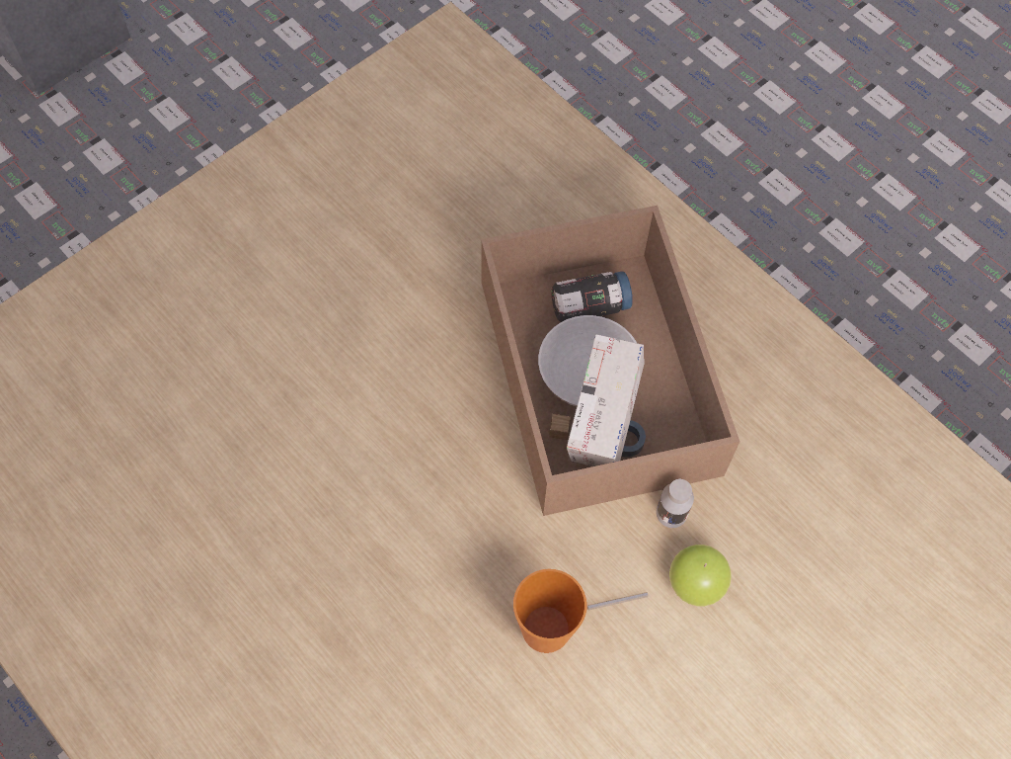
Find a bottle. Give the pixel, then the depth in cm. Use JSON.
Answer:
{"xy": [675, 503], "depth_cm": 162.3}

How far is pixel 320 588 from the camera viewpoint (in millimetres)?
1641

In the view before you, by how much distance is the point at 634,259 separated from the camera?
6.148ft

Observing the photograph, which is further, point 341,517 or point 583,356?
point 583,356

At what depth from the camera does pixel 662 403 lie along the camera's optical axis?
1.766 meters

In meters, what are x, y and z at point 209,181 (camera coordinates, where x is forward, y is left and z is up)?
(1.931, 0.462, 0.309)

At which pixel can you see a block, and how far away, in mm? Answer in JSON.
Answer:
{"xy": [559, 426], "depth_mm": 1721}

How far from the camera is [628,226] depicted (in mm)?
1794

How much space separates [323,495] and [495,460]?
242mm

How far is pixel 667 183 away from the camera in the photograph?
2.833m

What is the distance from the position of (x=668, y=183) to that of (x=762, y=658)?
1.471 metres

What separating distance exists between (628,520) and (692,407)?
19.6cm

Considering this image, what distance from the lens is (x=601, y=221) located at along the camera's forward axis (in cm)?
176.5

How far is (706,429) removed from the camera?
1.729 m

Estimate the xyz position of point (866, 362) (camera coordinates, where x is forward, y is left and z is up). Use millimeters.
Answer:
(1804, -527, 25)

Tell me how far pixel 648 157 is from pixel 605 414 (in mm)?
1392

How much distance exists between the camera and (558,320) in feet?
5.986

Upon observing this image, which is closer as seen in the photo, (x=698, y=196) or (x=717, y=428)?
(x=717, y=428)

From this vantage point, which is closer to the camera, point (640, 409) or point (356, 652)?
point (356, 652)
